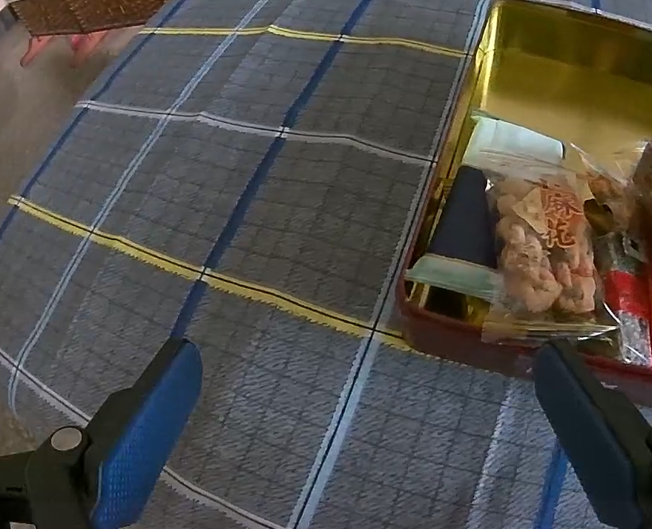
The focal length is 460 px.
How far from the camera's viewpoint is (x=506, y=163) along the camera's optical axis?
0.716 ft

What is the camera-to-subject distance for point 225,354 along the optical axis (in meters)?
0.23

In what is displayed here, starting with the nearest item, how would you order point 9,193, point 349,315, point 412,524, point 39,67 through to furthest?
point 412,524, point 349,315, point 9,193, point 39,67

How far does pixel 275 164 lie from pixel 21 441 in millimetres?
1024

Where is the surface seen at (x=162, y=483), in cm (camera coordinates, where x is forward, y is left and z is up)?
(20.4, 8.4, -11.3)

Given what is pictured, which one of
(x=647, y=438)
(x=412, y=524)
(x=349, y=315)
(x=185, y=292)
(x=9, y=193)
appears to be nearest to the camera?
(x=647, y=438)

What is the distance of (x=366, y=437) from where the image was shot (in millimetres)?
202

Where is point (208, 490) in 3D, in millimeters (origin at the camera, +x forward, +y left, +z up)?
(198, 58, -110)

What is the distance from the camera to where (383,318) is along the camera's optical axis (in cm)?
22.7

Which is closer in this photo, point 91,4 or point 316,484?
point 316,484

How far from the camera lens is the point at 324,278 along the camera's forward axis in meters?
0.24

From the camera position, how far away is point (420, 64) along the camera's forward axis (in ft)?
1.00

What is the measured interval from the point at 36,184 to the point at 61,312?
13.4 cm

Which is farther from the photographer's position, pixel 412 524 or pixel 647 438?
pixel 412 524

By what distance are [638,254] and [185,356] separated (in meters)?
0.18

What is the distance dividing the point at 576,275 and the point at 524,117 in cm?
15.3

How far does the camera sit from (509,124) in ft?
0.78

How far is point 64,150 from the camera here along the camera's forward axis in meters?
0.34

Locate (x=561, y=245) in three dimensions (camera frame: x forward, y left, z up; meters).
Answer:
(0.162, -0.092, 0.006)

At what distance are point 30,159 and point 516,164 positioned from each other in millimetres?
1675

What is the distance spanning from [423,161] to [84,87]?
65.77 inches

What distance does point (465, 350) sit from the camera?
0.19m

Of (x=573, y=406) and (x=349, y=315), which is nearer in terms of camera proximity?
(x=573, y=406)
